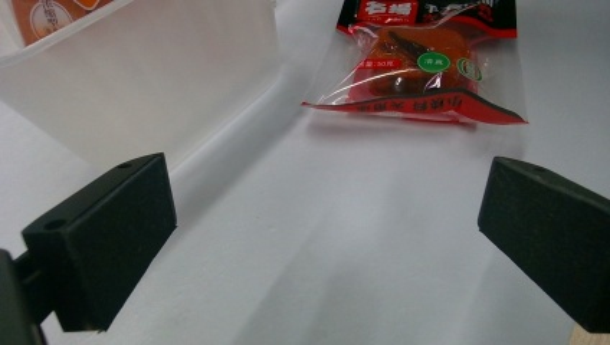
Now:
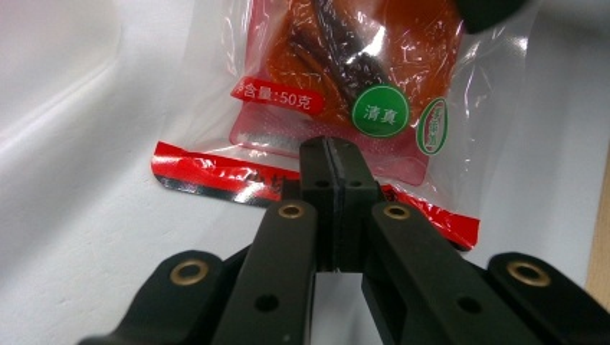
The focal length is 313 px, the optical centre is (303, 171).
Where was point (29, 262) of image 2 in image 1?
[245, 175]
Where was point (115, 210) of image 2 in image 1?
[283, 152]
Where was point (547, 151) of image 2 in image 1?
[589, 108]
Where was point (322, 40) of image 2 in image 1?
[397, 44]
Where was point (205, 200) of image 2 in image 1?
[331, 146]
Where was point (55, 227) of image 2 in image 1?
[254, 160]
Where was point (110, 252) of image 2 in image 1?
[282, 171]
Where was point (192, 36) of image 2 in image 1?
[317, 64]
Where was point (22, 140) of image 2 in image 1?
[235, 122]
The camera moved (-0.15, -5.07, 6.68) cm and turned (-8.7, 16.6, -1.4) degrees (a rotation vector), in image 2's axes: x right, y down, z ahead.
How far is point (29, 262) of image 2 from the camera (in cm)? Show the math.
Same point in image 1: (245, 175)
Lens distortion: small
With the camera's turn undone = (245, 175) rotated by (8.7, -16.6, 1.4) degrees = (142, 122)
Disparity in y = 122 - 262 = -140 px
Pixels from centre = 122 - 171 = -49 px
Depth = (focal length * move down - pixels from centre * move ahead) / disparity = (313 * (-5.07) - (-49) * 6.68) / (-140) = (-1586.91 - (-327.32)) / (-140) = -1259.59 / (-140) = 9.0 cm
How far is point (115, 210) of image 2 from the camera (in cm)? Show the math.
Same point in image 1: (283, 152)
Lens distortion: small
With the camera's turn undone = (283, 152) rotated by (8.7, -16.6, 1.4) degrees = (187, 99)
Disparity in y = 99 - 210 = -111 px
Pixels from centre = 99 - 171 = -72 px
Depth = (focal length * move down - pixels from centre * move ahead) / disparity = (313 * (-5.07) - (-72) * 6.68) / (-111) = (-1586.91 - (-480.96)) / (-111) = -1105.95 / (-111) = 10.0 cm
